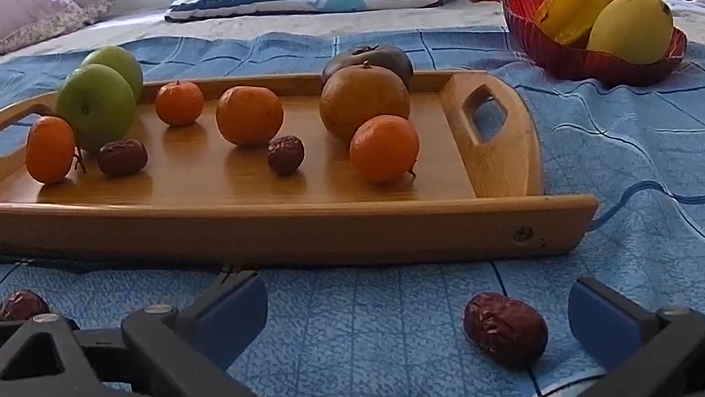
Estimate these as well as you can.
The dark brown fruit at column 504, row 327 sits 5.9 in from the camera.
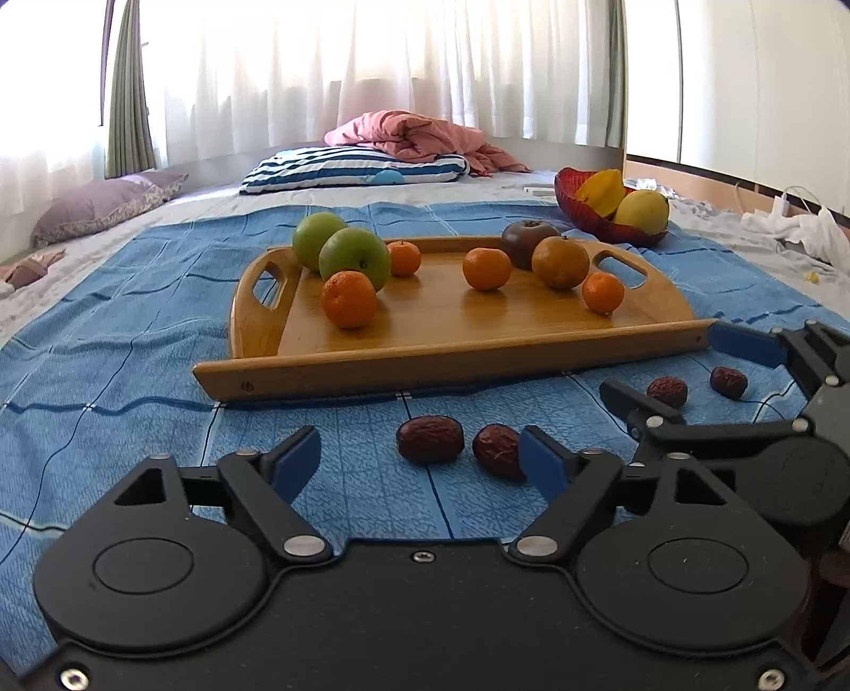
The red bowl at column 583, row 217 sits 22.7 in from the camera.
